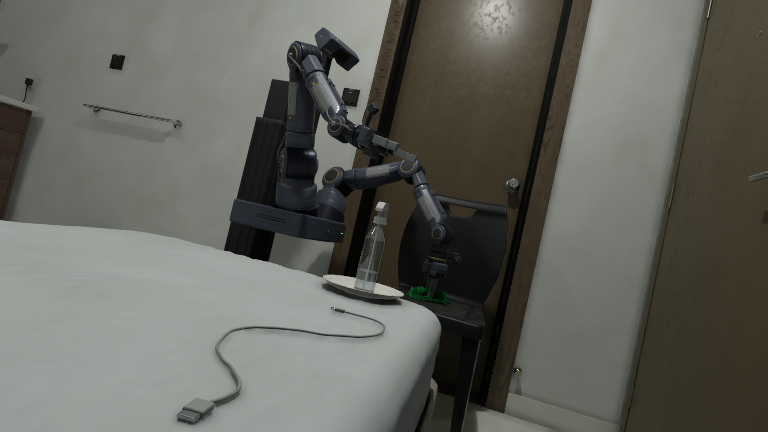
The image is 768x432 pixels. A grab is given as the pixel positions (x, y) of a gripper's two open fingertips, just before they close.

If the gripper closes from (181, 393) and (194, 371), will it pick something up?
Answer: No

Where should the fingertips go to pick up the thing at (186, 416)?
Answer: [[171, 407], [218, 423]]

